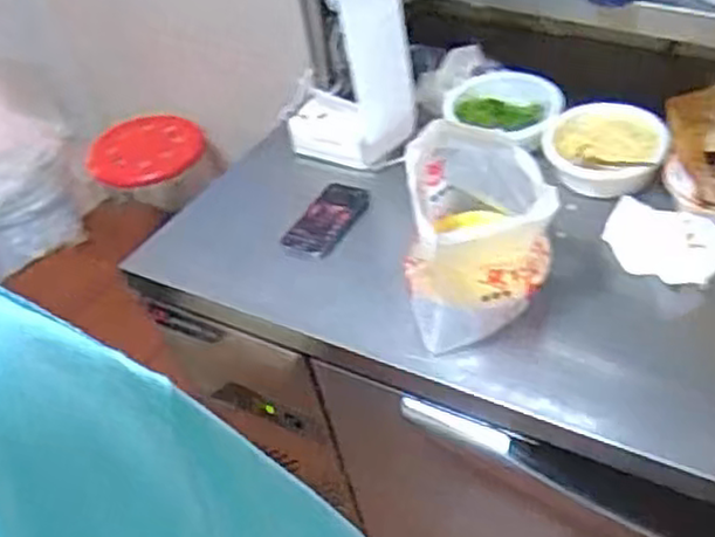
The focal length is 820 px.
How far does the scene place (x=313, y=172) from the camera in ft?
4.318

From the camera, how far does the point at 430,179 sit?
3.459 ft

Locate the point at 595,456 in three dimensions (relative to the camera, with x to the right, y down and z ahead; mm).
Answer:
(262, 207, 855)

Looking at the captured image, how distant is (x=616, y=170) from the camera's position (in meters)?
1.121

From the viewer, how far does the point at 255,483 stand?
0.885 ft

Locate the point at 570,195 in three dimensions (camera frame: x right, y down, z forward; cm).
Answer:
(30.3, -10.0, 114.6)

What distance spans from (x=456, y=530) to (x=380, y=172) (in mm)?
549

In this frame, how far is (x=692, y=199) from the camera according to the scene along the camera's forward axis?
1025mm

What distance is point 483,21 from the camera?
1.573 m

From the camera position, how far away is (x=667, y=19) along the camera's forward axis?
1045 millimetres

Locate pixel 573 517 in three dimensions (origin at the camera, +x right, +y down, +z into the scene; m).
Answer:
(0.260, 0.299, 0.928)

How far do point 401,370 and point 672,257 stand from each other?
15.39 inches

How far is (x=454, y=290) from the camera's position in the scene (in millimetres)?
937

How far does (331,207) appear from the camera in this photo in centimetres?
123.8
